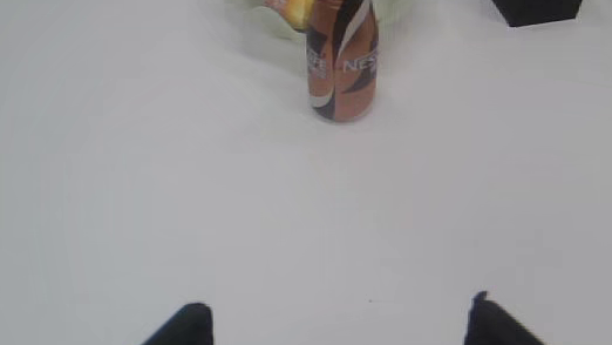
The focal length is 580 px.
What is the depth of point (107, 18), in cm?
59.0
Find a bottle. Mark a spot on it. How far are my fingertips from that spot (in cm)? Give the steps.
Where the fingertips would meet: at (339, 343), depth ≈ 12.0 cm
Bottle: at (342, 28), depth ≈ 42.4 cm
Ahead = object depth - fingertip depth = 42.4 - 12.0 = 30.4 cm
Right of the fingertips ≈ 0.8 cm
Down from the fingertips ≈ -15.1 cm
Distance = sqrt(ahead^2 + right^2 + down^2) = sqrt(30.4^2 + 0.8^2 + (-15.1)^2) = 34.0 cm
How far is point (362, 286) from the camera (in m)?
0.399
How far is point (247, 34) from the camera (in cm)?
57.2
